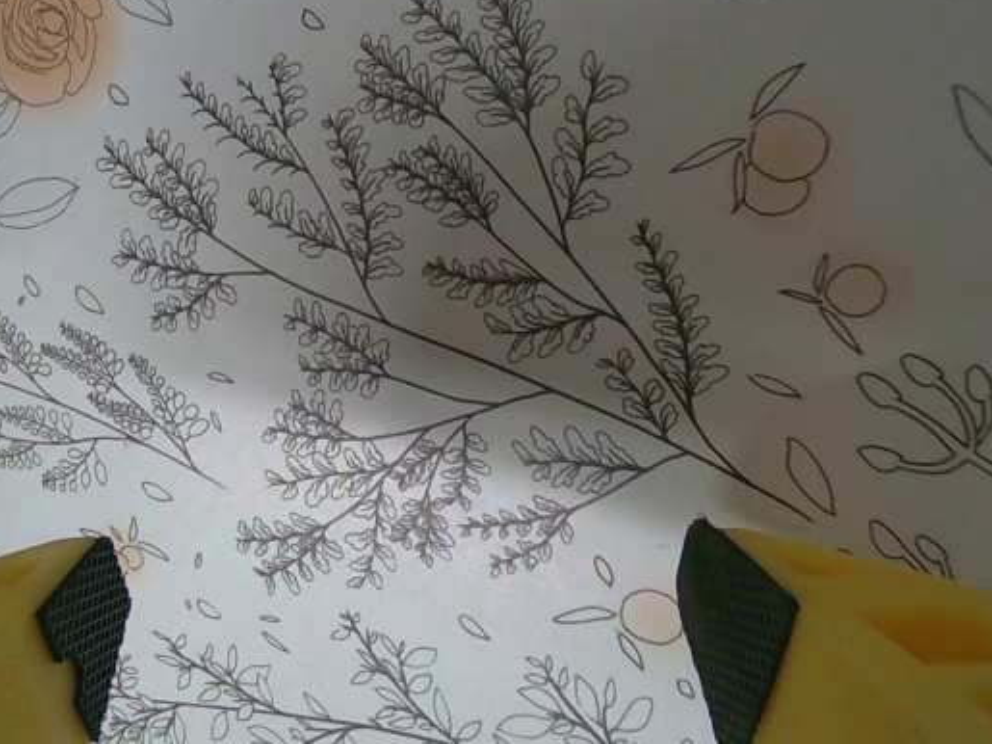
Input: How far am I from the paper at pixel x=363, y=218, measured at the fingertips? Roughly is fine.
Output: Approximately 51 millimeters
